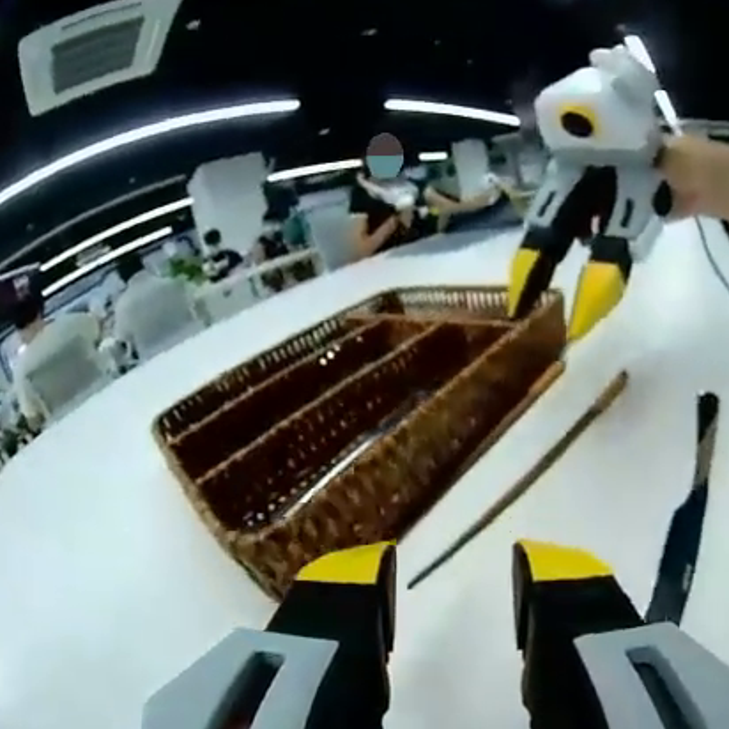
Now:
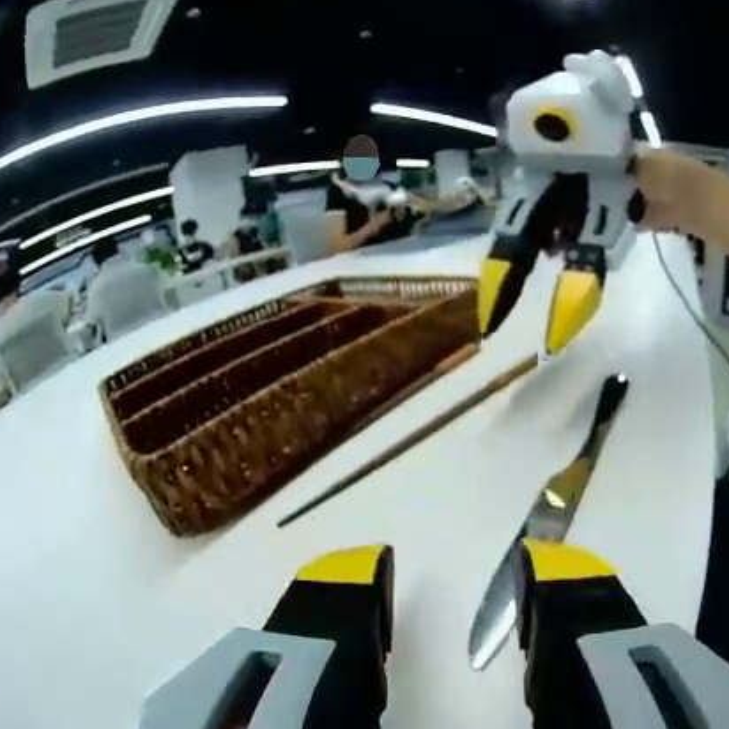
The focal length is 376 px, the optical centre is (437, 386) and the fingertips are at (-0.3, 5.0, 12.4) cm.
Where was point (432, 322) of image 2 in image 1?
[523, 343]
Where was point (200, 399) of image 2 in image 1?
[280, 444]
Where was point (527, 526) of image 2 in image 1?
[662, 562]
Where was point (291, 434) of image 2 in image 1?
[400, 483]
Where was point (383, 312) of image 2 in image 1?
[463, 332]
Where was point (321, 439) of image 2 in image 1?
[429, 483]
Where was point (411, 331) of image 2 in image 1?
[505, 356]
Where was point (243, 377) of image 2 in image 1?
[326, 416]
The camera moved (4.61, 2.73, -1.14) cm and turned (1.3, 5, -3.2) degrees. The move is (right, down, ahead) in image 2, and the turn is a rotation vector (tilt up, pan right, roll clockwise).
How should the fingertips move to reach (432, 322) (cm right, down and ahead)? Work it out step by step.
Match in image 1: (523, 343)
Lens distortion: small
Without the rotation = (523, 343) rotated by (-1.3, -5, 3.2) degrees = (491, 356)
Shift in x = 491 - 432 = 59 px
Pixels from centre = 491 - 437 = 54 px
Depth = (focal length * move right - pixels from centre * move ahead) / shift = (376 * 4.61 - 54 * (-1.14)) / 59 = (1733.36 - (-61.56)) / 59 = 1794.92 / 59 = 30.4 cm
Right of the camera = (x - centre x) * depth / focal length = (432 - 437) * 30.4 / 376 = -0.4 cm
Down from the camera = (y - centre y) * depth / focal length = (322 - 386) * 30.4 / 376 = -5.2 cm
Offset = (right, down, depth) - fingertips = (-0.4, -5.2, 30.4) - (-0.3, 5.0, 12.4) = (-0.1, -10.2, 18.0) cm
Would closing now pinch that exact spot? no
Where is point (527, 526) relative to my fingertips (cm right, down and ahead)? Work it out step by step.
Match in image 1: (662, 562)
Lens distortion: too large to triangulate
Depth ≈ 15.3 cm
Right of the camera ≈ 3.9 cm
Down from the camera ≈ 6.1 cm
Offset = (right, down, depth) - fingertips = (3.9, 6.1, 15.3) - (-0.3, 5.0, 12.4) = (4.2, 1.1, 2.9) cm
Would closing now pinch that exact spot? no
